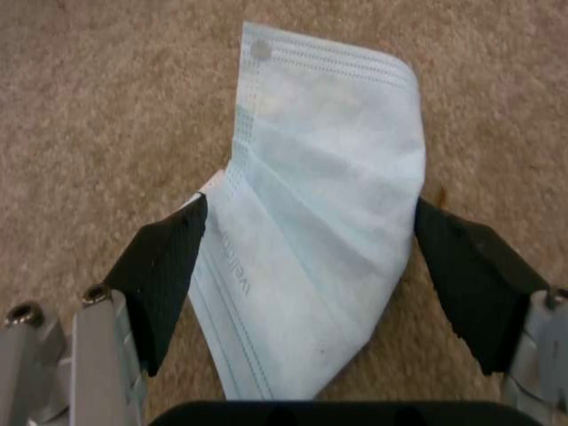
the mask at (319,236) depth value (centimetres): 13
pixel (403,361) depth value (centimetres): 11
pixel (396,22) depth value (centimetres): 20
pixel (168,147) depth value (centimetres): 17
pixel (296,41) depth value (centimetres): 15
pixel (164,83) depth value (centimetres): 20
